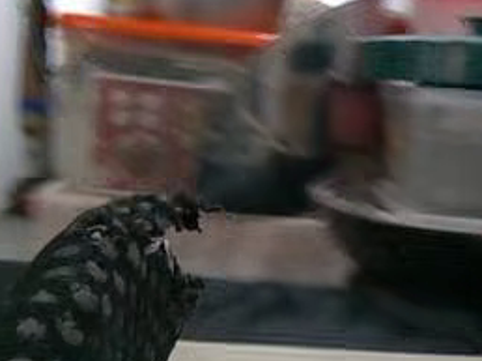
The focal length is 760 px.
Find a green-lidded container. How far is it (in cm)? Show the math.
Location: (477, 64)
Endpoints: (451, 86), (454, 37)
Apparent span = √((454 - 451)² + (86 - 37)²) = 49 px
Physical span ≈ 5.1 cm
Distance = focal length · physical span / apparent span = 760 · 5.1 / 49 = 79.1 cm
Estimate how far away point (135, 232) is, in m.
0.08
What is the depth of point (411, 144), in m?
0.80
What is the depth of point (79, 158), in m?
1.17
